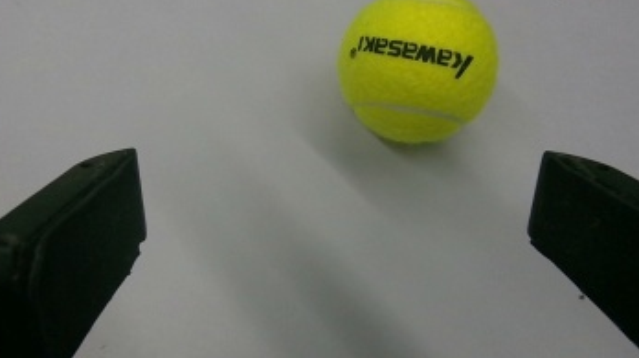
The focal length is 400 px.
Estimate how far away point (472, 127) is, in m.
0.20
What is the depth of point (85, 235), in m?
0.07
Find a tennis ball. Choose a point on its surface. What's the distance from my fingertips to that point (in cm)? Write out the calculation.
Where the fingertips would meet: pixel (333, 162), depth ≈ 11.2 cm
Tennis ball: pixel (417, 57), depth ≈ 14.4 cm
Ahead = object depth − fingertip depth = 14.4 − 11.2 = 3.2 cm
Right of the fingertips ≈ 3.3 cm
Down from the fingertips ≈ -3.6 cm
Straight-line distance = √(ahead² + right² + down²) = √(3.2² + 3.3² + (-3.6)²) = 5.8 cm
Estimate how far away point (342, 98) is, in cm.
20.7
